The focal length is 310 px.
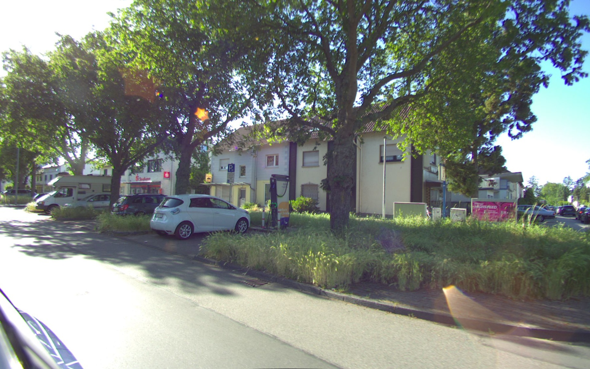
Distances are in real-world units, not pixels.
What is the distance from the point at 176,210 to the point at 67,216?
1098cm

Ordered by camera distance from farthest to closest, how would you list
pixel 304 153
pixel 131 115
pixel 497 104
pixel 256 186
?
pixel 256 186 → pixel 304 153 → pixel 497 104 → pixel 131 115

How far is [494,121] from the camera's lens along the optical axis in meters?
16.1

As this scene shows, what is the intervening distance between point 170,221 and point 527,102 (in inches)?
724

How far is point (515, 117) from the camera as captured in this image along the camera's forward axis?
1798 cm

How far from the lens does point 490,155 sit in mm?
17224

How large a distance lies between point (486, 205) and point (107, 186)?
26.1 m

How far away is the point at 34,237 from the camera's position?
33.8 feet

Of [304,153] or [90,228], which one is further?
[304,153]

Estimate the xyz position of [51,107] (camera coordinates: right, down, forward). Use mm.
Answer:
(-13360, -4134, 17134)

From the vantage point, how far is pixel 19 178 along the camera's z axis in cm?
4973

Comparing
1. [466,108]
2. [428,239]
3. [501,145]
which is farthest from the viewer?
[501,145]

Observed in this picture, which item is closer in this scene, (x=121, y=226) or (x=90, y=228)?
(x=121, y=226)

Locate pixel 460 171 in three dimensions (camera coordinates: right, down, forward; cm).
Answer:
(1017, -72, 1839)

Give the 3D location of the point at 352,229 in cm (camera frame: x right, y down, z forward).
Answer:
(163, 117, 802)

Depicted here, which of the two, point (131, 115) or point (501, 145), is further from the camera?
point (501, 145)

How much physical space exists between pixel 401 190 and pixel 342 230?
52.2ft

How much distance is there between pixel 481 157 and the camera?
55.5ft

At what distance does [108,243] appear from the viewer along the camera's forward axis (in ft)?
32.2

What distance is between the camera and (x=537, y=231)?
964 cm

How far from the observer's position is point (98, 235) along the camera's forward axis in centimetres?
1144

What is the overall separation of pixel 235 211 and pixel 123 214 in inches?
248

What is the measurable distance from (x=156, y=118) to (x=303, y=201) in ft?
44.1
